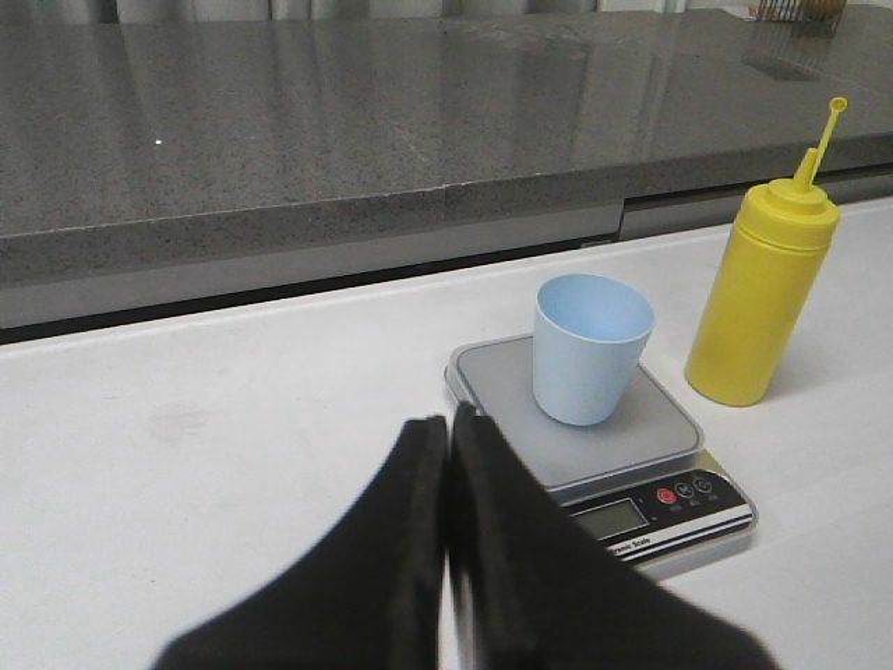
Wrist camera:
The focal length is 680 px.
[request] What does the cup near column 593, row 321 measure across?
[reply] 2.5 inches.
[request] Work out how far the bottle near column 786, row 222 is from the camera's viewpoint.
[reply] 18.0 inches.
[request] Check the length of the cup near column 593, row 321.
[reply] 3.9 inches.
[request] How much distance separates the camera from the cup near column 593, row 321?
[reply] 18.2 inches.
